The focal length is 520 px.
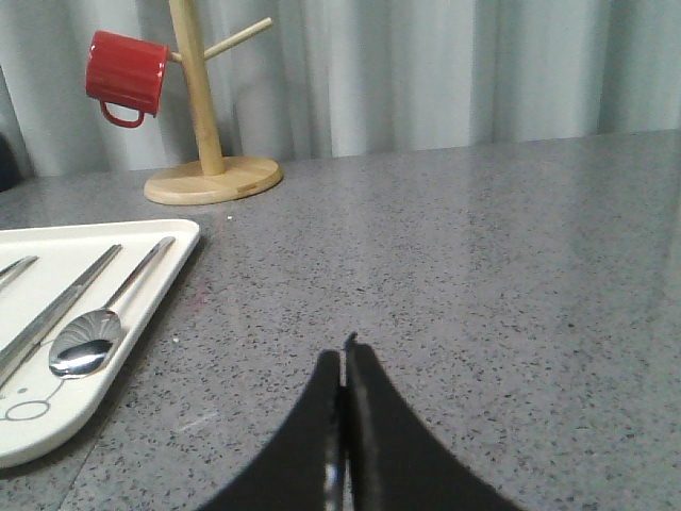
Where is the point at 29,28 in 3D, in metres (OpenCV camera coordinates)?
(-0.359, -0.250, 0.615)

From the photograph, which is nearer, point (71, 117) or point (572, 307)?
point (572, 307)

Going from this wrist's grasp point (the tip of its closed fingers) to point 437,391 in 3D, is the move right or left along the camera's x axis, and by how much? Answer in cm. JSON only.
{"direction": "right", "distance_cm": 4.5}

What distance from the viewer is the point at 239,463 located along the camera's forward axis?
0.714 feet

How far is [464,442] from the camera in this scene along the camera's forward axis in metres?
0.219

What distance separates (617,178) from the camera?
509 millimetres

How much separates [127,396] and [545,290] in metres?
0.247

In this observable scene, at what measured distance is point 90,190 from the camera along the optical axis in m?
0.610

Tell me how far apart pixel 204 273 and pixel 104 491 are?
0.192 m

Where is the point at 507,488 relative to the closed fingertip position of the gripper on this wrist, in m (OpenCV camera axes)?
(0.060, 0.060, 0.081)

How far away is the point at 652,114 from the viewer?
0.656 m

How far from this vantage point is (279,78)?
63.6 centimetres

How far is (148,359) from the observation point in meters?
0.292

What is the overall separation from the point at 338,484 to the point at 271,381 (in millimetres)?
205

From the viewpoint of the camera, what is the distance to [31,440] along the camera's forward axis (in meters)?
0.220

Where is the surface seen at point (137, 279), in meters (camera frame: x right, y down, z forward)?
(-0.144, 0.026, 0.380)

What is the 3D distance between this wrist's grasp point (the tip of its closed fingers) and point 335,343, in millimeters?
176

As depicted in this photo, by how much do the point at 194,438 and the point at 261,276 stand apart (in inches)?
6.07

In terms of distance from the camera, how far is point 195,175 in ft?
1.934

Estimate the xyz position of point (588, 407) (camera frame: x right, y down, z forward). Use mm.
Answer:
(111, 72, 233)

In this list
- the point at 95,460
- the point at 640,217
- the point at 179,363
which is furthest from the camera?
the point at 640,217

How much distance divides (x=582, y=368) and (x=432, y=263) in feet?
0.445

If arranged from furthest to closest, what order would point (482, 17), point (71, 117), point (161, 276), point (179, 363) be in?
1. point (71, 117)
2. point (482, 17)
3. point (161, 276)
4. point (179, 363)

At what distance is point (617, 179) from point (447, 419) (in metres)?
0.381

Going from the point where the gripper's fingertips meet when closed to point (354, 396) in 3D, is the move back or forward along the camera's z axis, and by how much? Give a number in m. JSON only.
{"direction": "back", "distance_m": 0.026}

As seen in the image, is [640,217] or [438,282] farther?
[640,217]
